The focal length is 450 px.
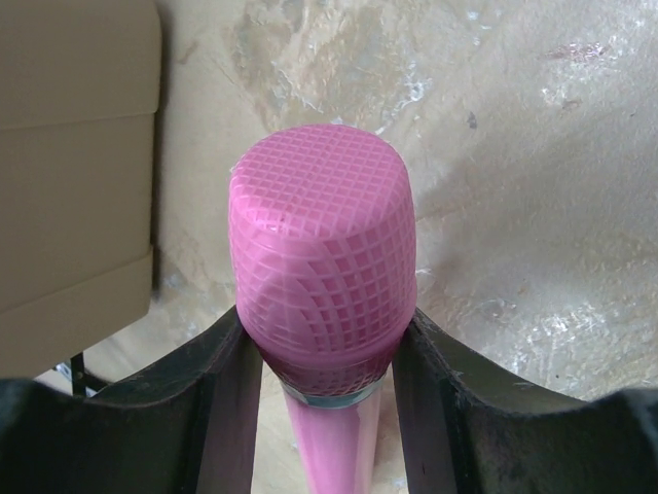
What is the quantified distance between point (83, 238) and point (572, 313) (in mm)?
228

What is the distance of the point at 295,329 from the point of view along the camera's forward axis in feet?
0.329

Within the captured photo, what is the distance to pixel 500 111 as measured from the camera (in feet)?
0.490

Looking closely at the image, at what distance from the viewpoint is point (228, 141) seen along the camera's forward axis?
22.6 cm

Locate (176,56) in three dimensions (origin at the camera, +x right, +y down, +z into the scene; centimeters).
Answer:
(-7.8, -9.7, 22.8)

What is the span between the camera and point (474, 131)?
0.512ft

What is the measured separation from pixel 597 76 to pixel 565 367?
0.331ft

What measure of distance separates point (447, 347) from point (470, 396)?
0.093 ft

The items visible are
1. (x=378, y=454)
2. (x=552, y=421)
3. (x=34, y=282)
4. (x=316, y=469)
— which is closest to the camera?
(x=552, y=421)

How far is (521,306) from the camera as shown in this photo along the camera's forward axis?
0.165 meters

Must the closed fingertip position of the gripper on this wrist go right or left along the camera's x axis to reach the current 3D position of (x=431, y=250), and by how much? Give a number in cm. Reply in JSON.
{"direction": "right", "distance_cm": 4.1}

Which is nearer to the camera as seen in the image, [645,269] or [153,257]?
[645,269]

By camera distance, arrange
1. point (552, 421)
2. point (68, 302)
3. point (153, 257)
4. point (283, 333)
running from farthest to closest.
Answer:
point (153, 257) → point (68, 302) → point (283, 333) → point (552, 421)

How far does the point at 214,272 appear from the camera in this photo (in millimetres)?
267

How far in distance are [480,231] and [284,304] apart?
98 mm

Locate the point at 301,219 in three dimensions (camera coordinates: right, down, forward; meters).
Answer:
(-0.005, -0.005, 0.087)

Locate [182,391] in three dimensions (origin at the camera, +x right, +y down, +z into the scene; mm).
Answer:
(-23, 23, 70)

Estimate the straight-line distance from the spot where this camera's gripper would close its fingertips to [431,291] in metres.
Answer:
0.058

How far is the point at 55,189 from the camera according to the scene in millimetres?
207

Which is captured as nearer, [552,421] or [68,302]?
[552,421]

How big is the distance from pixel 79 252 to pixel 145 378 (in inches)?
7.15

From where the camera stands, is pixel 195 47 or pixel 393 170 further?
pixel 195 47

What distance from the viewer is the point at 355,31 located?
0.170 m

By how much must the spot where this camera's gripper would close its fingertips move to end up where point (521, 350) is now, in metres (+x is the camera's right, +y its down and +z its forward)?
(0.075, 0.012, 0.023)

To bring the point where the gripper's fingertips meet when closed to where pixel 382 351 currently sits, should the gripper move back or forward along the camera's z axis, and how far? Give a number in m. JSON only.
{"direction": "back", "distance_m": 0.053}

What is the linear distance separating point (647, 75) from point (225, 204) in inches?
7.48

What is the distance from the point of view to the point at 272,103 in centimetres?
20.3
